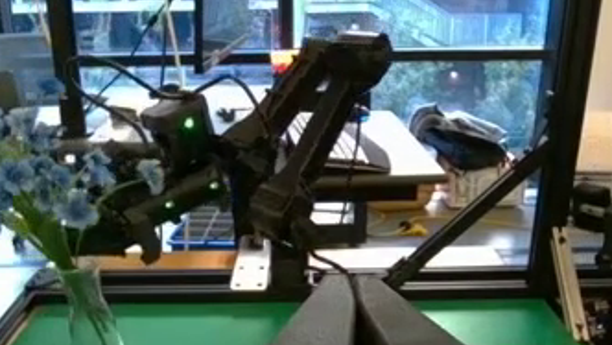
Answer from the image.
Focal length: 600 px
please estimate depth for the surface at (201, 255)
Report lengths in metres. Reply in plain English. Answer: The image puts the surface at (201, 255) at a depth of 0.946m.
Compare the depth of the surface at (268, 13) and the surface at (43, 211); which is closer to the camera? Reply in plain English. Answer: Depth-wise, of the surface at (268, 13) and the surface at (43, 211), the nearer is the surface at (43, 211).
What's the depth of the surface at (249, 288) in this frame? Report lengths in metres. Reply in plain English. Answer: The depth at the surface at (249, 288) is 0.825m.
